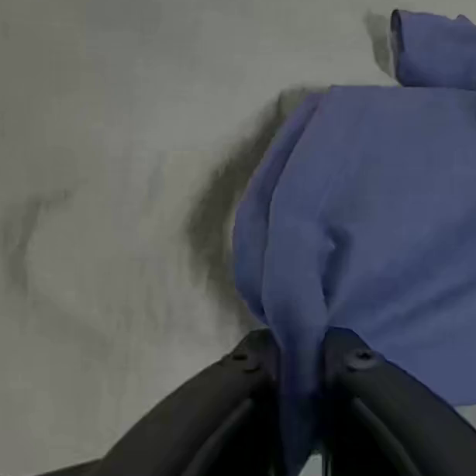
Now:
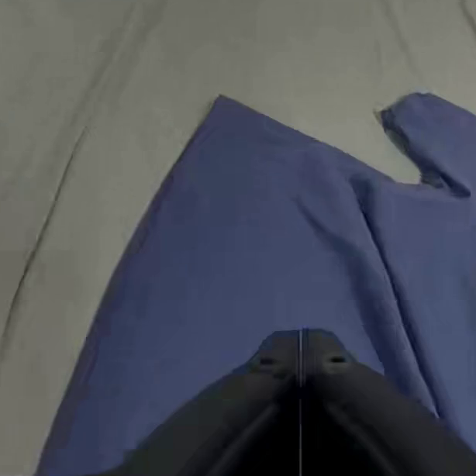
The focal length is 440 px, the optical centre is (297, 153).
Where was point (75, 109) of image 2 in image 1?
out of view
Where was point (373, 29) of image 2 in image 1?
out of view
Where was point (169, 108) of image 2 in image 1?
out of view
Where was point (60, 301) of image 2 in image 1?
out of view
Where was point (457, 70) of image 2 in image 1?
out of view
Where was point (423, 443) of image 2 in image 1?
on the gripper
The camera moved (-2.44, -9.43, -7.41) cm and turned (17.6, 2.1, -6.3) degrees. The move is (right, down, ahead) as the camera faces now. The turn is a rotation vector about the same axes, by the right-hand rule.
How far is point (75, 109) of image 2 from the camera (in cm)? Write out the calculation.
In image 1: out of view, so can't triangulate
Estimated depth ≈ 33.5 cm
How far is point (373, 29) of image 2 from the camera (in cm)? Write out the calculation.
In image 1: out of view, so can't triangulate
Estimated depth ≈ 59.9 cm
